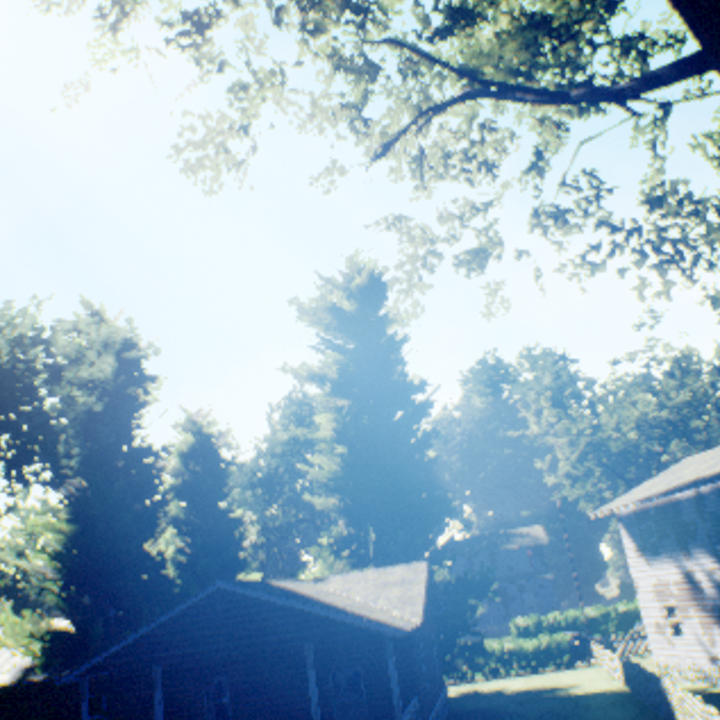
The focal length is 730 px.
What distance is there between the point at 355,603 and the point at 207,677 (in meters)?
6.37

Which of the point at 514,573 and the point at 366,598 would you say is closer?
the point at 366,598

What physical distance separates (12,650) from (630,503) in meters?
28.0

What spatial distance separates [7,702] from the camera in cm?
2881

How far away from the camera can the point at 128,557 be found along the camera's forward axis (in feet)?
105

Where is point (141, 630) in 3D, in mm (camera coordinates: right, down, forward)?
(-6922, 8560, 23114)

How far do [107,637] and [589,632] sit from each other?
1574 inches

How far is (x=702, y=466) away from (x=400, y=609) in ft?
50.8

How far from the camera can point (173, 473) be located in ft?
144

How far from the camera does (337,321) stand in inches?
1703

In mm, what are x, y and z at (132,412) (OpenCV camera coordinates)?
(-10737, 2468, 34215)

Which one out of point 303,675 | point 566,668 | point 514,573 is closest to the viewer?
point 303,675

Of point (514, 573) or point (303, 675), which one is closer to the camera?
point (303, 675)

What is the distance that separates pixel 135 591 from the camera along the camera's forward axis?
30595 millimetres

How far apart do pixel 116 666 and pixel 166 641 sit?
1.82m

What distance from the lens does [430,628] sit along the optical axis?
111 feet

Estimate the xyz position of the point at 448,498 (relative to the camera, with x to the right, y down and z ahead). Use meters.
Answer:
(4.83, 7.60, 40.06)

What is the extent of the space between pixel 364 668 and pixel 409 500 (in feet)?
41.5

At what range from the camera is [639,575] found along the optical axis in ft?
118

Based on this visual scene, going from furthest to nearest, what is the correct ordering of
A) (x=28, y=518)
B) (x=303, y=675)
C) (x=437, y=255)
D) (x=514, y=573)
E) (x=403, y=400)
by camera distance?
(x=514, y=573) → (x=403, y=400) → (x=28, y=518) → (x=303, y=675) → (x=437, y=255)

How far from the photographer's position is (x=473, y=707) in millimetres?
35000

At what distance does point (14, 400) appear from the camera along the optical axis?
3042 cm
